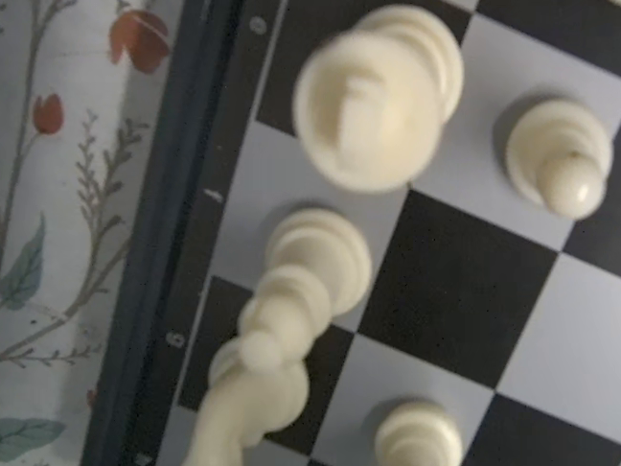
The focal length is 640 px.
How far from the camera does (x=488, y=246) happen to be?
105 mm

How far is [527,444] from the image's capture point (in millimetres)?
115

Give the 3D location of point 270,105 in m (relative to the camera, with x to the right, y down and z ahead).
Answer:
(-0.005, -0.019, 0.108)

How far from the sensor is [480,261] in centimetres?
10.7

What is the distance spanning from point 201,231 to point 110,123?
35 mm

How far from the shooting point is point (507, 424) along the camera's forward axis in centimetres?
11.5

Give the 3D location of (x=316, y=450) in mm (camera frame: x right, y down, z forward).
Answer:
(2, 39, 126)

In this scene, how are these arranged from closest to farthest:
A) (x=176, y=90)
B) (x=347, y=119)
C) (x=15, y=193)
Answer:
(x=347, y=119)
(x=176, y=90)
(x=15, y=193)

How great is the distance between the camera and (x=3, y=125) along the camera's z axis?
14.4 cm

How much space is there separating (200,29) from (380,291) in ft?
0.161

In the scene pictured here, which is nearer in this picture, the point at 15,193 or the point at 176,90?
the point at 176,90

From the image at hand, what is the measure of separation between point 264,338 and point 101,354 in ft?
0.278

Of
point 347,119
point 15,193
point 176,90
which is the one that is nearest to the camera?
point 347,119

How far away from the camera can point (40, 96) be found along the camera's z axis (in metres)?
0.140

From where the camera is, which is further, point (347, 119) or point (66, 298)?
point (66, 298)

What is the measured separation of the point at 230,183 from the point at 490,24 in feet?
0.162

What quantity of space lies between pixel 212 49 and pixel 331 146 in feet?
0.164

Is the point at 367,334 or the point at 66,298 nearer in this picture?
the point at 367,334

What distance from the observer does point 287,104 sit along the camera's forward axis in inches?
4.23

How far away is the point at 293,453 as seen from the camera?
0.128m

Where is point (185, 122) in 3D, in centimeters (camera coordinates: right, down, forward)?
(-1.9, -1.7, 11.1)

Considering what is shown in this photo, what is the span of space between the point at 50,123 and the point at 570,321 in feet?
0.354

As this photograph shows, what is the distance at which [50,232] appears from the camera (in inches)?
5.88
